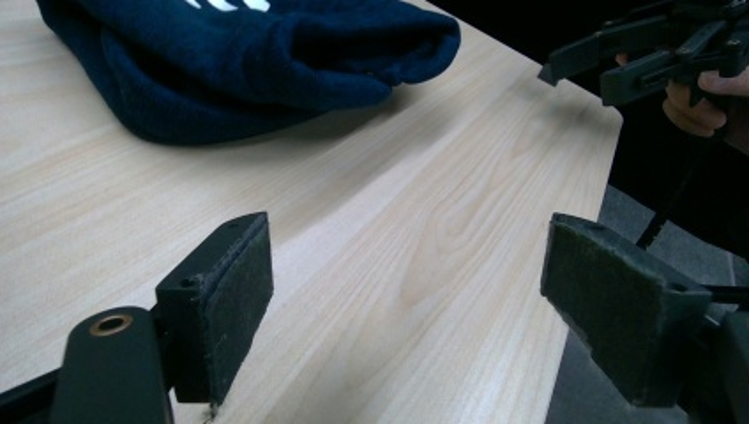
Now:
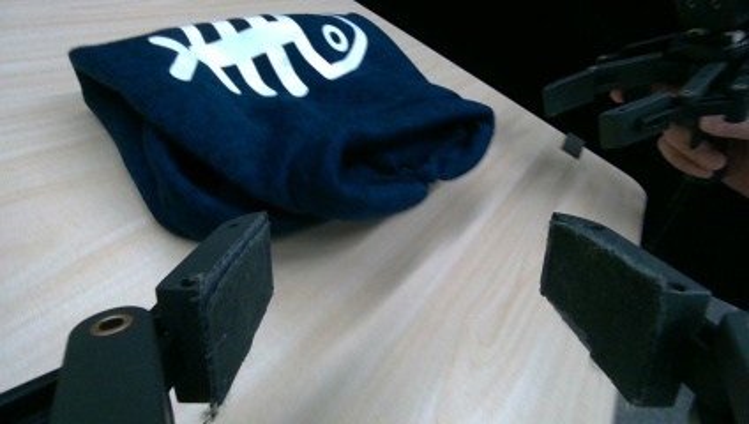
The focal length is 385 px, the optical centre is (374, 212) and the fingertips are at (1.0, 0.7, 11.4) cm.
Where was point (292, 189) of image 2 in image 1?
[247, 73]
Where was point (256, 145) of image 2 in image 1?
[213, 43]
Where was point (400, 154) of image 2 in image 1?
[362, 63]
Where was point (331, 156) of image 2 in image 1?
[281, 34]
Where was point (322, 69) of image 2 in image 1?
out of view
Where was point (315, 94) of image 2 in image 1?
[276, 9]
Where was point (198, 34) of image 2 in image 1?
out of view
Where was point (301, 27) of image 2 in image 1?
out of view
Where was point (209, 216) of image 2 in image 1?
[170, 109]
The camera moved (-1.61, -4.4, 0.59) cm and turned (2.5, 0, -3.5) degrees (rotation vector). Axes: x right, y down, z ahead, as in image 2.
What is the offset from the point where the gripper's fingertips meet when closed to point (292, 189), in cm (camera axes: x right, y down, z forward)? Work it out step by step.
Same point in image 1: (247, 73)
Lens distortion: small
Corrected for the turn = (247, 73) rotated by (-2.5, 0, 3.5) degrees = (257, 84)
Disparity in y = 84 − 189 = -105 px
Pixels from centre = 84 − 212 = -128 px
Depth = (focal length × move down − pixels from centre × move ahead) ÷ disparity = (385 × (-4.4) − (-128) × 0.59) ÷ (-105) = (-1694 − (-75.52)) ÷ (-105) = -1618.48 ÷ (-105) = 15.4 cm
Right of the camera = (x − centre x) × depth ÷ focal length = (292 − 374) × 15.4 ÷ 385 = -3.3 cm
Down from the camera = (y − centre y) × depth ÷ focal length = (189 − 212) × 15.4 ÷ 385 = -0.9 cm
From the fingertips = (right, down, depth) − fingertips = (-3.3, -0.9, 15.4) − (1.0, 0.7, 11.4) = (-4.3, -1.6, 4.0) cm
If I closed now, would that point be between the fingertips? no
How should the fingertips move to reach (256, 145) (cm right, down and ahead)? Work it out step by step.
Same point in image 1: (213, 43)
Lens distortion: small
Corrected for the turn = (213, 43) rotated by (-2.5, 0, 3.5) degrees = (226, 53)
Disparity in y = 53 − 145 = -92 px
Pixels from centre = 53 − 212 = -159 px
Depth = (focal length × move down − pixels from centre × move ahead) ÷ disparity = (385 × (-4.4) − (-159) × 0.59) ÷ (-92) = (-1694 − (-93.81)) ÷ (-92) = -1600.19 ÷ (-92) = 17.4 cm
Right of the camera = (x − centre x) × depth ÷ focal length = (256 − 374) × 17.4 ÷ 385 = -5.3 cm
Down from the camera = (y − centre y) × depth ÷ focal length = (145 − 212) × 17.4 ÷ 385 = -3.0 cm
From the fingertips = (right, down, depth) − fingertips = (-5.3, -3.0, 17.4) − (1.0, 0.7, 11.4) = (-6.3, -3.7, 6.0) cm
If I closed now, would that point be between the fingertips? no
